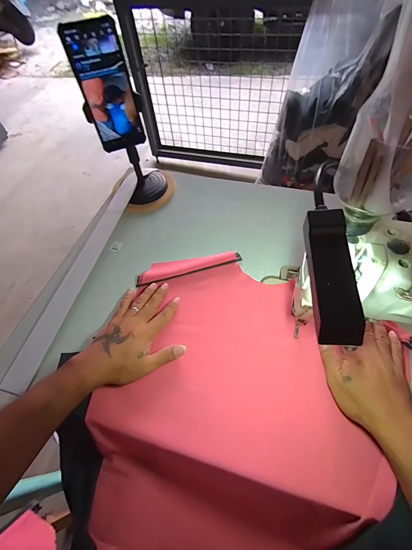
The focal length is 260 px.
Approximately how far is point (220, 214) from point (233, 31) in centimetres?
126.0

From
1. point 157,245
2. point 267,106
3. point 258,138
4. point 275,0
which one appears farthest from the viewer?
point 258,138

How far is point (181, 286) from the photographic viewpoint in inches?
18.34

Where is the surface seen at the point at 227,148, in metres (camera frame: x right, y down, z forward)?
(0.142, -0.855, 1.744)

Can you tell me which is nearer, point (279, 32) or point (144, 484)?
point (144, 484)

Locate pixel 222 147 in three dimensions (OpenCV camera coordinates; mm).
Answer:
(112, -861, 1745)

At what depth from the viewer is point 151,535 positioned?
353 millimetres

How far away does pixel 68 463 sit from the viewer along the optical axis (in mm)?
394

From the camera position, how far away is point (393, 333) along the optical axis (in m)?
0.387

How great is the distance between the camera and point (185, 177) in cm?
61.7

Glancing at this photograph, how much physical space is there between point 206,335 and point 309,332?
0.521ft

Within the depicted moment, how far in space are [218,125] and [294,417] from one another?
1714 mm

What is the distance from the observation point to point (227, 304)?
44.5cm

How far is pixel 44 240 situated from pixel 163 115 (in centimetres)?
109.8

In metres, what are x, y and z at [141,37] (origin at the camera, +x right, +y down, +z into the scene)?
(-0.341, -1.262, 1.373)

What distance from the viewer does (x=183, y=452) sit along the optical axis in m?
0.370

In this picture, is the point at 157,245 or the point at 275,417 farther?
the point at 157,245

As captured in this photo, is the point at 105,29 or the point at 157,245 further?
the point at 157,245

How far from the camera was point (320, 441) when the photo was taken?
34.2 cm

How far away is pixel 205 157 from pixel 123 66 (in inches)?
61.16

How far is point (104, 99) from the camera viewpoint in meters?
0.422

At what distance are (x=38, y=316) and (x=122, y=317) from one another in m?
0.154

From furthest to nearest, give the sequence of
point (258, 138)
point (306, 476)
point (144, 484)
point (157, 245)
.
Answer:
point (258, 138) > point (157, 245) > point (144, 484) > point (306, 476)
